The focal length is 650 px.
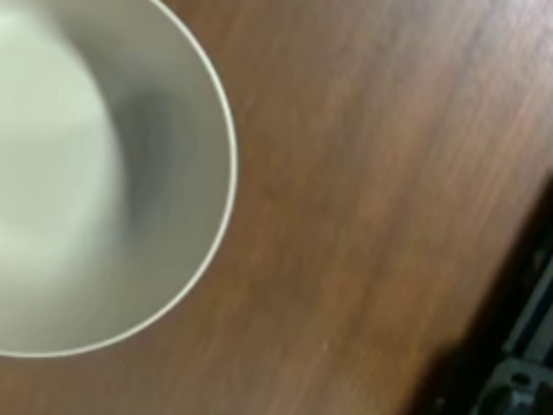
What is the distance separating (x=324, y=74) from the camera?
1.063 feet

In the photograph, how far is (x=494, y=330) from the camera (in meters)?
0.380

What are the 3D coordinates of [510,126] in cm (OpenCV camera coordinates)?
(11.8, -4.2, 35.1)

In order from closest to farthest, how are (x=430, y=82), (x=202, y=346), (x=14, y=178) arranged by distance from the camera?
(x=14, y=178) < (x=430, y=82) < (x=202, y=346)

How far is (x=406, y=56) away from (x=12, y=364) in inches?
10.31

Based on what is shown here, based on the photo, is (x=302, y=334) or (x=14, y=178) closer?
(x=14, y=178)

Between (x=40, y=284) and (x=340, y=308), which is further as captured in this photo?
(x=340, y=308)

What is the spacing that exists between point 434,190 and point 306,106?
0.083 metres

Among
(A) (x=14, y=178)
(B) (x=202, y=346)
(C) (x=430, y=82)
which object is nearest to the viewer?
(A) (x=14, y=178)

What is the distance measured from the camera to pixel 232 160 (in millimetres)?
281

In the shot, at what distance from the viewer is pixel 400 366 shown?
15.12 inches

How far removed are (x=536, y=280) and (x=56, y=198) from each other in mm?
253

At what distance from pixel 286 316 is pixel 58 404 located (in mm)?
136

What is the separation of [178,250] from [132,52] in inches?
3.77

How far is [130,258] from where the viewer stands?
32.2 cm

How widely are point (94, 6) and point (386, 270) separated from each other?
0.670 ft

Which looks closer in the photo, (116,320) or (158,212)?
(116,320)

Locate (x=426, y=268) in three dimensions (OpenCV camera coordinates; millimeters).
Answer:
(79, 33, 367)

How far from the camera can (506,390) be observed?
1.203ft

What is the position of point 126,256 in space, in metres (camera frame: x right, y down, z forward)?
(-0.077, 0.025, 0.324)

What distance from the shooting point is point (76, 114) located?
0.306 m

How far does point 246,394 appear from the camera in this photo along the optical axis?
372 millimetres

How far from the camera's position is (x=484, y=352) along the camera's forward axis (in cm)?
38.0
